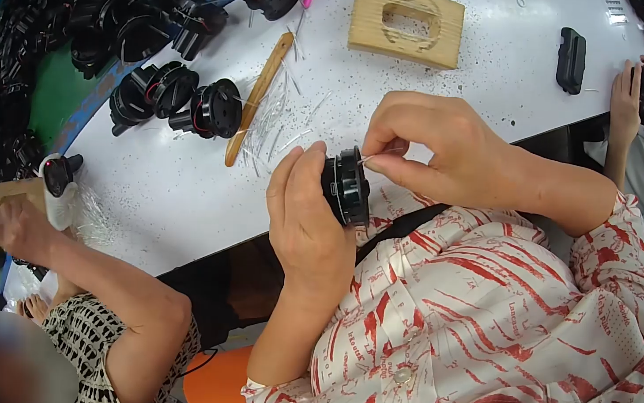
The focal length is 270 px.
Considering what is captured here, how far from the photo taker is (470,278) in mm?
171

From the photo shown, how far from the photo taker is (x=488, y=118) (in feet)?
0.979

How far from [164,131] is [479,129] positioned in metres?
0.361

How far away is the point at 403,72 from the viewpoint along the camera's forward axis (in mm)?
285

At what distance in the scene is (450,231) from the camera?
0.248m

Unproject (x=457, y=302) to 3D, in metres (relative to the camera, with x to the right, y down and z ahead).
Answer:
(0.097, 0.071, 0.168)

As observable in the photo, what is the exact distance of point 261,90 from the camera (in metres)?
0.296

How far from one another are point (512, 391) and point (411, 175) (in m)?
0.158

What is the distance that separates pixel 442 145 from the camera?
148 mm

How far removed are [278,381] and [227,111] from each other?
1.063ft

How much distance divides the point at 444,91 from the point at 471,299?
0.246 meters

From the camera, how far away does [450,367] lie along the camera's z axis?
0.408 ft

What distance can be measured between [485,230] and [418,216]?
0.077 meters

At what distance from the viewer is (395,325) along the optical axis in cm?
19.0

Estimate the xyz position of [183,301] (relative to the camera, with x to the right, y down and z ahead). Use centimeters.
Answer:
(-20.1, 13.8, 33.5)

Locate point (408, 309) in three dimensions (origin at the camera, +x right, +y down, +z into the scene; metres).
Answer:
(0.067, 0.083, 0.192)

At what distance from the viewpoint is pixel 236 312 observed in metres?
0.676
